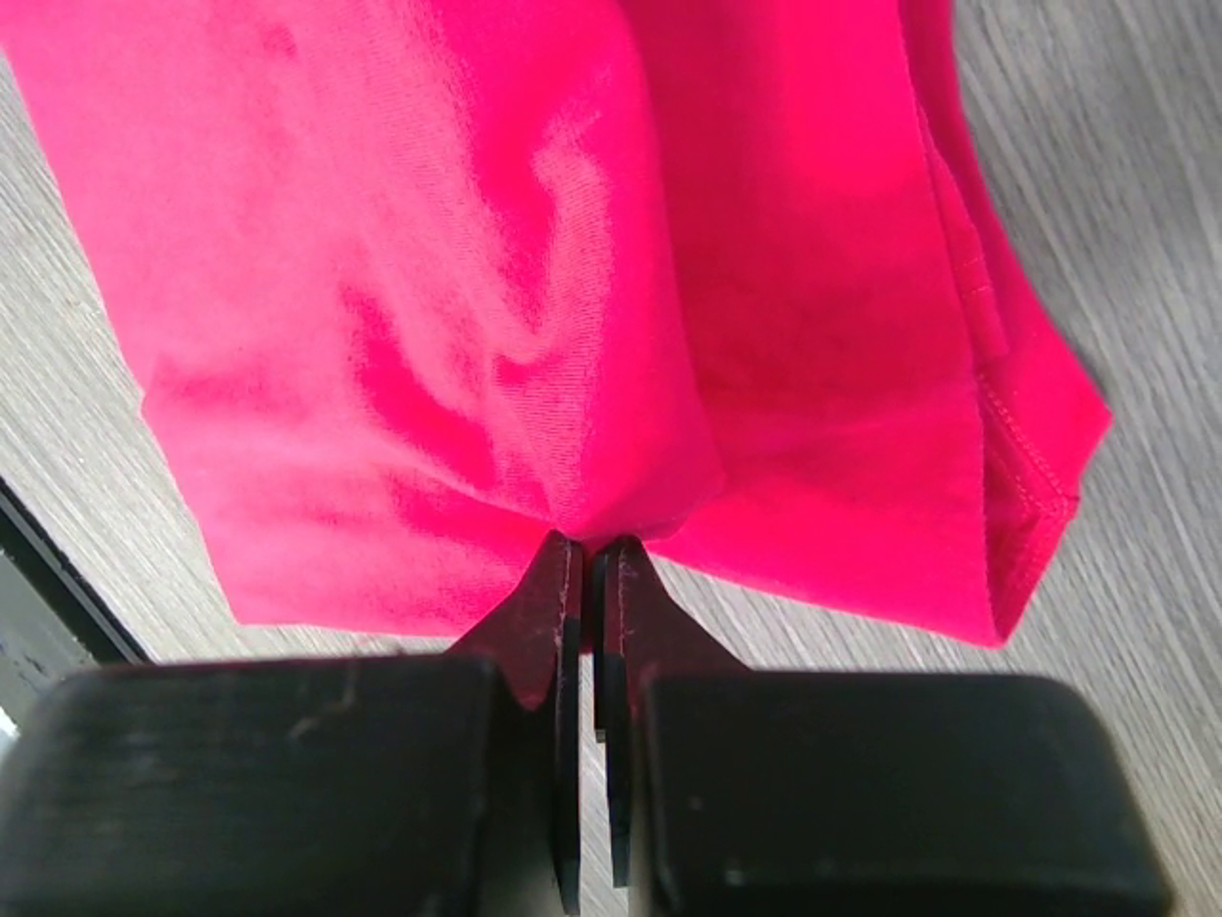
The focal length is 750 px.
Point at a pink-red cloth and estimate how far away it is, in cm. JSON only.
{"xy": [337, 304], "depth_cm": 18.3}
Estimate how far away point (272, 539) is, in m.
0.21
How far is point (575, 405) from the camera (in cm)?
12.8
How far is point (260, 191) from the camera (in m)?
0.18
